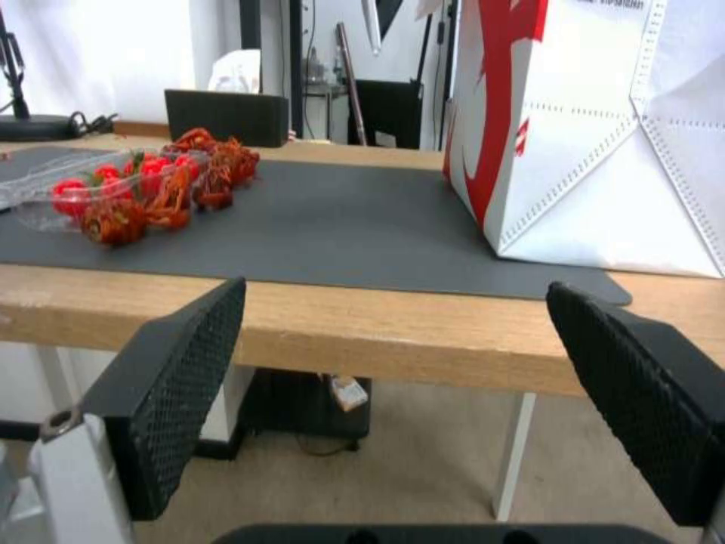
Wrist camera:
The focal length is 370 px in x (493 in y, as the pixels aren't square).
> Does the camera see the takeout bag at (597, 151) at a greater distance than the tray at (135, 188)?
No
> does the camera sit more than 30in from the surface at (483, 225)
No
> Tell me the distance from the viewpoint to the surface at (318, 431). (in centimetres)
I'd estimate 119.7cm.
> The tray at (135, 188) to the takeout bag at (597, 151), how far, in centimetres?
40.5cm or so.
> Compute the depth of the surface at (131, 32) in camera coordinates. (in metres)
0.768m from the camera.
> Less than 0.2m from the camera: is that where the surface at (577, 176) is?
No
